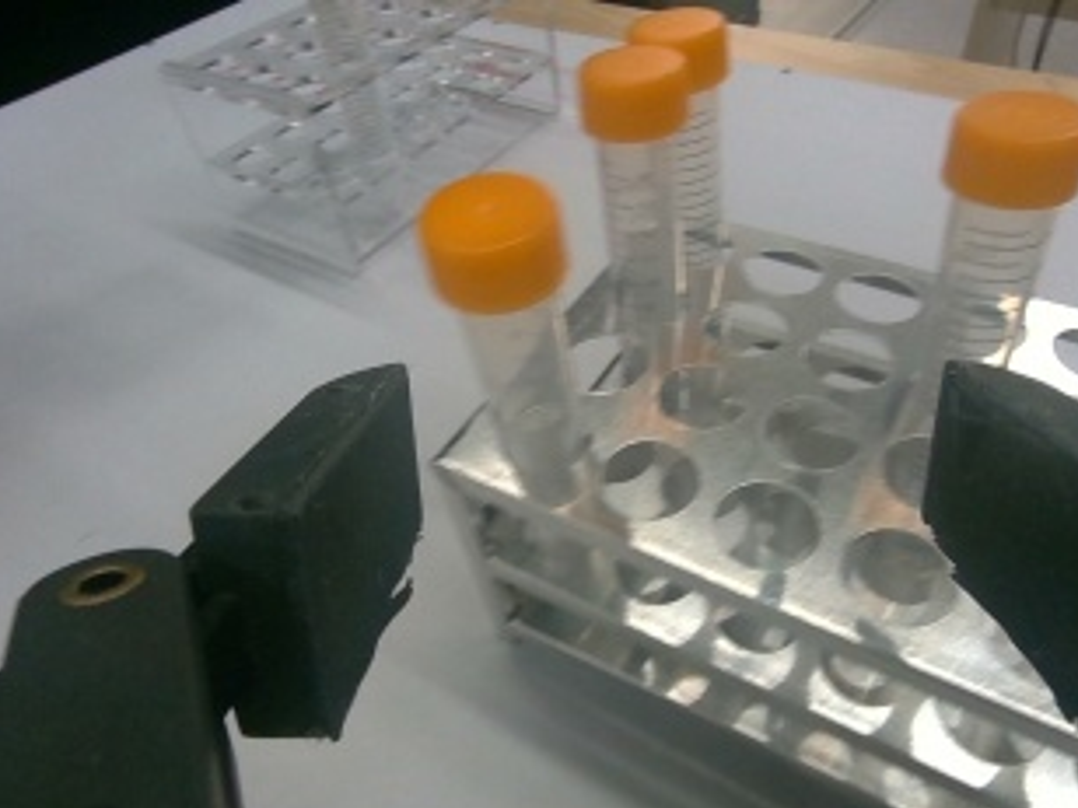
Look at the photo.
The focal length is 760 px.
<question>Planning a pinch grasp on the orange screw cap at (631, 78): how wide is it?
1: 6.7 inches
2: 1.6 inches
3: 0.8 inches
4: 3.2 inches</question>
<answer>3</answer>
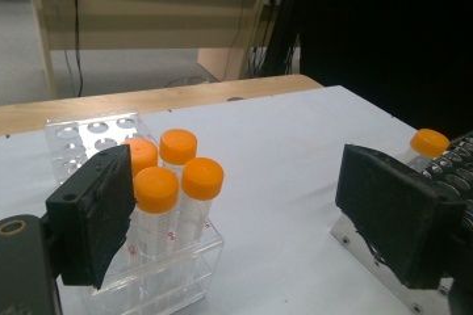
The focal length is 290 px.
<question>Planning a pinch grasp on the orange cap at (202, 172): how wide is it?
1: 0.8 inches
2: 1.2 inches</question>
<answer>1</answer>
